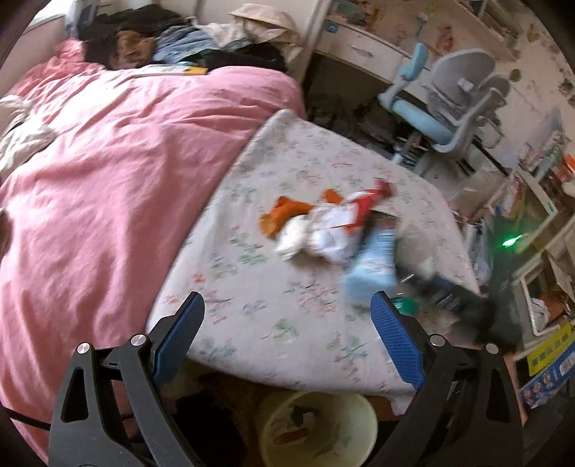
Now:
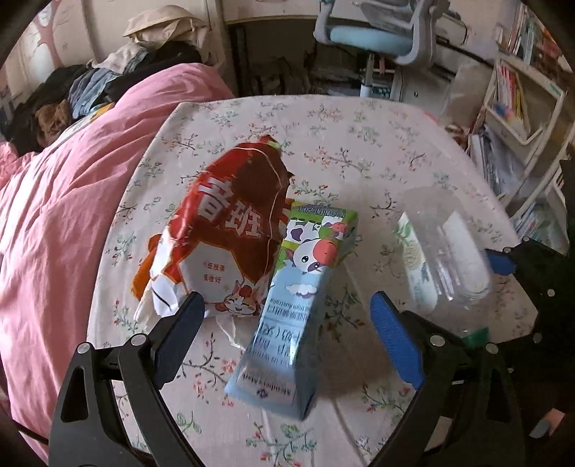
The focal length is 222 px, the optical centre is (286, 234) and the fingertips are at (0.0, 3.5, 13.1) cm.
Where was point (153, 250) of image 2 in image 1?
[281, 207]
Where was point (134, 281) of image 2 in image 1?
[261, 220]
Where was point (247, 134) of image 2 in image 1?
[334, 161]
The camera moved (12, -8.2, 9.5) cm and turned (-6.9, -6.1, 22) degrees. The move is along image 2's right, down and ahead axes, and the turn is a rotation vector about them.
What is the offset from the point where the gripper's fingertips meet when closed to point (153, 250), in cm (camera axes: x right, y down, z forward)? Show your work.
In image 1: (281, 207)
Lens distortion: too large to triangulate
Depth ≈ 16.2 cm
Right of the camera ≈ -11.2 cm
Down from the camera ≈ 1.4 cm
From the fingertips = (right, down, depth) - fingertips = (-11.2, 1.4, 16.2) - (0.0, 3.5, 13.1) = (-11.2, -2.1, 3.1) cm
If I closed now, would that point be between the fingertips? no
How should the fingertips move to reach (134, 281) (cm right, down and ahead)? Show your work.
In image 1: (261, 220)
Lens distortion: too large to triangulate
Depth ≈ 14.8 cm
Right of the camera ≈ -12.4 cm
Down from the camera ≈ 3.9 cm
From the fingertips = (right, down, depth) - fingertips = (-12.4, 3.9, 14.8) - (0.0, 3.5, 13.1) = (-12.4, 0.4, 1.7) cm
If I closed now, would that point be between the fingertips? no
